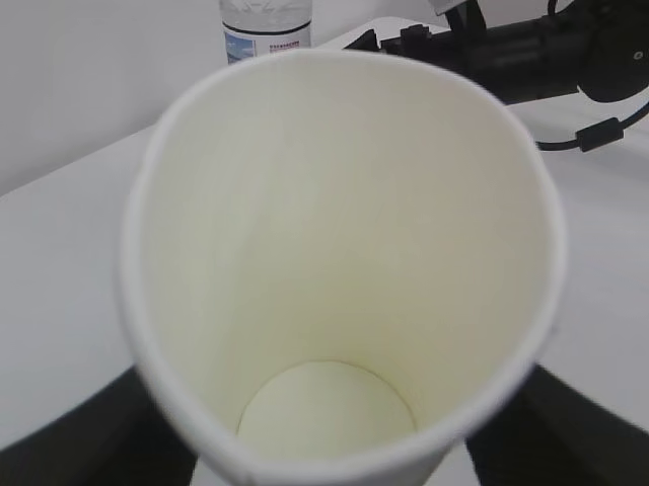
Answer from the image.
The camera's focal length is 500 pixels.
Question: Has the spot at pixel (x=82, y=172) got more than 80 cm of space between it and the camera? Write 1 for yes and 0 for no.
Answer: 0

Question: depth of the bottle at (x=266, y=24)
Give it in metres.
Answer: 0.351 m

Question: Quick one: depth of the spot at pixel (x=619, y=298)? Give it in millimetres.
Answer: 331 mm

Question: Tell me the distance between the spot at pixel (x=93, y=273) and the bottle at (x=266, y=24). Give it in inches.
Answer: 8.3 in

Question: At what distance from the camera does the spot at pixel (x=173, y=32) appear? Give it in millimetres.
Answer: 516 mm

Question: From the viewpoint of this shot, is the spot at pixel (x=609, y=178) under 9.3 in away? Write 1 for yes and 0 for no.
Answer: 0

